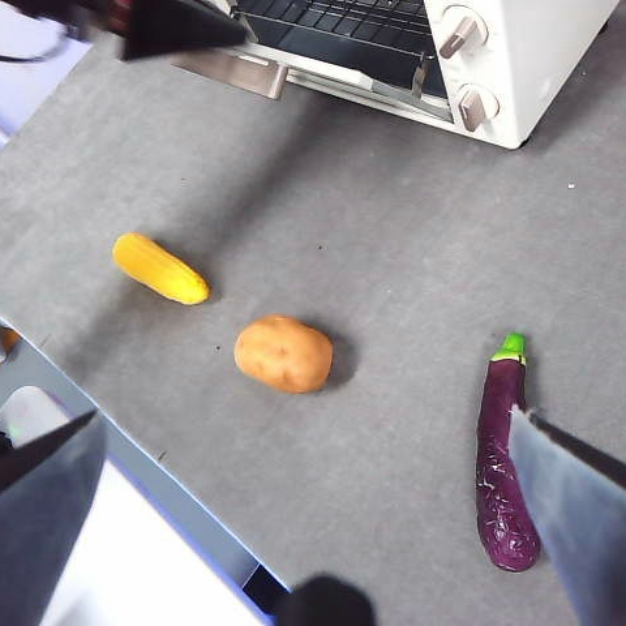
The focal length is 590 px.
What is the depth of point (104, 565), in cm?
5.4
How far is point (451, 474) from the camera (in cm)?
44.7
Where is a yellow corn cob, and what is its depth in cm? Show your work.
Pixel: (158, 269)
Edges: (151, 288), (171, 253)
Span in pixels = √((171 - 151)² + (288 - 253)²) = 40 px
Real span ≈ 4.1 cm
Distance from the camera = focal length · real span / span in pixels = 590 · 4.1 / 40 = 60.5 cm
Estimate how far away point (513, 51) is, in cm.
42.4
